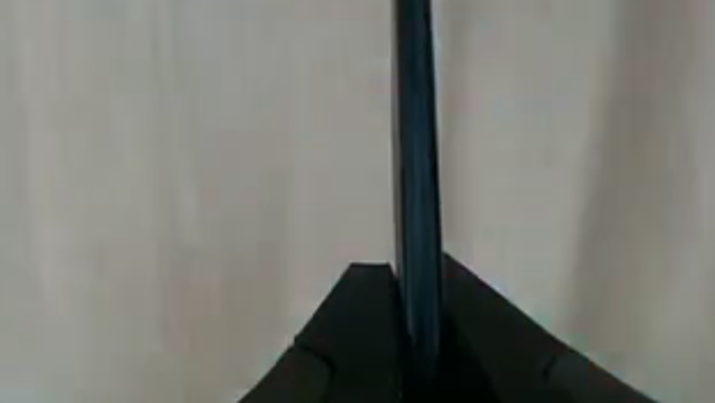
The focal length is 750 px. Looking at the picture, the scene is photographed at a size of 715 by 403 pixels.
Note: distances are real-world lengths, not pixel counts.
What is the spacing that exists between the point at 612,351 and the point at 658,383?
1.9cm

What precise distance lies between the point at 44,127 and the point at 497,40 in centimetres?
15.1

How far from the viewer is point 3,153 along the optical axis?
25.3 centimetres

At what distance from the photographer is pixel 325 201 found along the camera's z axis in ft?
0.80

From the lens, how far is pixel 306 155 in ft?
0.78

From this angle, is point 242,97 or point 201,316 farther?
point 201,316

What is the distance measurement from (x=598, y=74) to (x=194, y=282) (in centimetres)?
15.1

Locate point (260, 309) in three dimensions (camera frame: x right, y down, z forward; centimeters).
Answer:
(-3.4, 3.7, 26.4)

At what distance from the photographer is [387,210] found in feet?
0.79

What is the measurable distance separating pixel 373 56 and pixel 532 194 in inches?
2.54

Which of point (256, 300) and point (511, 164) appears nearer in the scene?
point (511, 164)

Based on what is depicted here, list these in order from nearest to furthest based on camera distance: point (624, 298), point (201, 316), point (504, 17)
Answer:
point (504, 17), point (624, 298), point (201, 316)

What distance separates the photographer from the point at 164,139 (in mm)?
242

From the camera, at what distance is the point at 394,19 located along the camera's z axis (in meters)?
0.21

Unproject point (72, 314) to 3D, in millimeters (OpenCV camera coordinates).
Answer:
(-106, 42, 278)

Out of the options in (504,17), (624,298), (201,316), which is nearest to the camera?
(504,17)

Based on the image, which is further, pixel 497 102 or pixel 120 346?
pixel 120 346

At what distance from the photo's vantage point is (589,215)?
230mm

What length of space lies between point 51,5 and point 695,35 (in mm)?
191

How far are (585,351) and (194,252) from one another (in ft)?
0.44

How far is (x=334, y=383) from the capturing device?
69mm

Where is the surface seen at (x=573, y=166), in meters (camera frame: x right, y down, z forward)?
(0.065, -0.011, 0.225)

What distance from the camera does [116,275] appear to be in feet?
0.88
